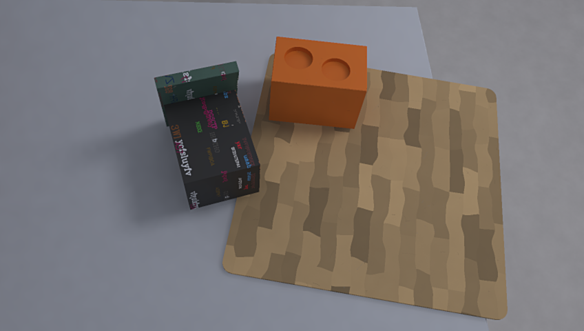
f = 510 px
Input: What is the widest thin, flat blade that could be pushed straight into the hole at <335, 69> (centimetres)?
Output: 3
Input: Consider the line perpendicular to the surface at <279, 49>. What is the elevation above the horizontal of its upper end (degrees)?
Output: 90
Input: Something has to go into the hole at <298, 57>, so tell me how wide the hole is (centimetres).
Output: 3
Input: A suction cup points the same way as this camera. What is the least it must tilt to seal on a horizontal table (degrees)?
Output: 29
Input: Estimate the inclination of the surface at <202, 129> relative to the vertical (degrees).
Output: 90
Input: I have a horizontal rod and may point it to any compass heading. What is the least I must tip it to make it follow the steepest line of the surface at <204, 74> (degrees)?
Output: 14
